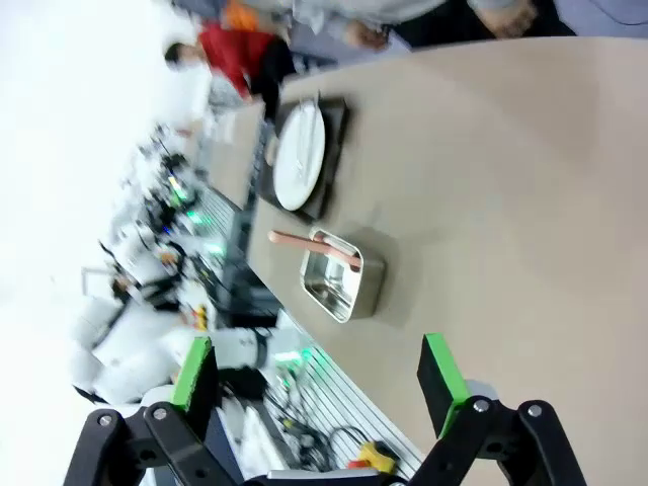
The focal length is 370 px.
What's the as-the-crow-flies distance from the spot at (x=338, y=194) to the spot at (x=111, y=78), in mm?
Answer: 4195 millimetres
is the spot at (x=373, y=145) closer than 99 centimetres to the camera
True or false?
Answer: true
